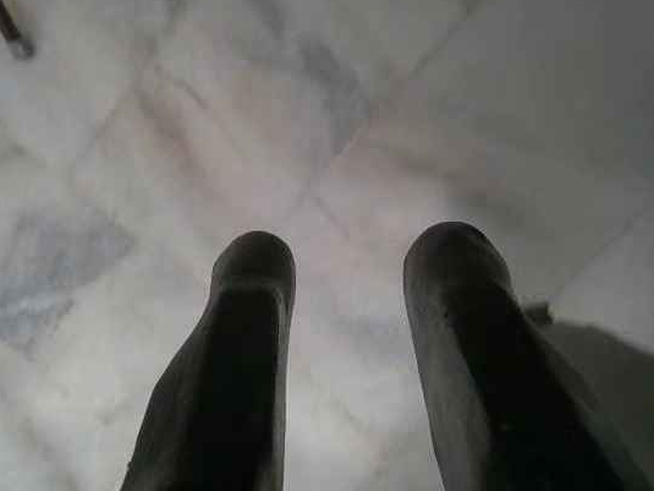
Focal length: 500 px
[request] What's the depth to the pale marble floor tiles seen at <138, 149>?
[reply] Approximately 24.9 inches
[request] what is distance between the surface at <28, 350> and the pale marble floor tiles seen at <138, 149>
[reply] Approximately 12.6 inches
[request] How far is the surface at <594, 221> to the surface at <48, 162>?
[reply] Approximately 27.1 inches
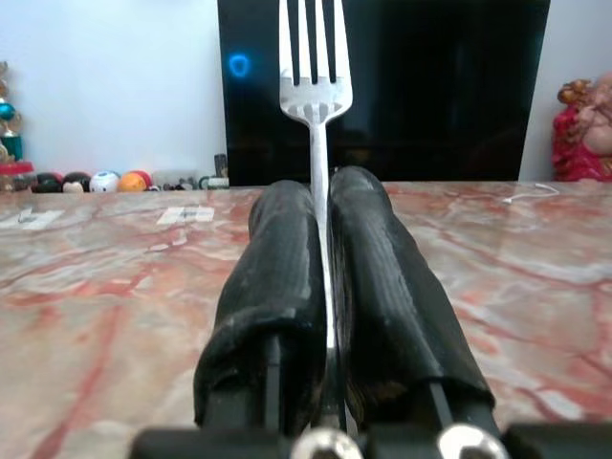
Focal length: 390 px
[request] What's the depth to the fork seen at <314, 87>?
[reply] Approximately 4.7 inches
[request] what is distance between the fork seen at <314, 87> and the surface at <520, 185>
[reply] Approximately 37.5 inches
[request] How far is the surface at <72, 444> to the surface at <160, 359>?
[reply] Approximately 3.6 inches
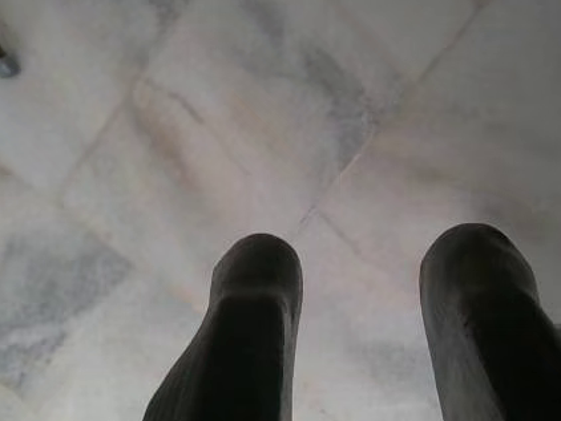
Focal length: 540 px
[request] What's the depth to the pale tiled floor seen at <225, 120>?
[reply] Approximately 25.5 inches
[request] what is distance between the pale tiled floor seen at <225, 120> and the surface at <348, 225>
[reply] Approximately 7.4 inches
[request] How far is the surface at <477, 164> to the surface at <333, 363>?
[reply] Approximately 11.0 inches
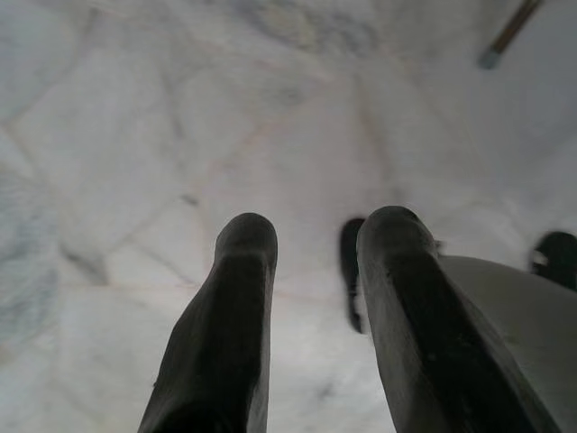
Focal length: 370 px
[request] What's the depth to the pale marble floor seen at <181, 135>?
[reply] Approximately 24.0 inches
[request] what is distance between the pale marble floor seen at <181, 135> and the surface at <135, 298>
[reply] Approximately 11.4 inches
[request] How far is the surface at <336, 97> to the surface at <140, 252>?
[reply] Approximately 16.4 inches
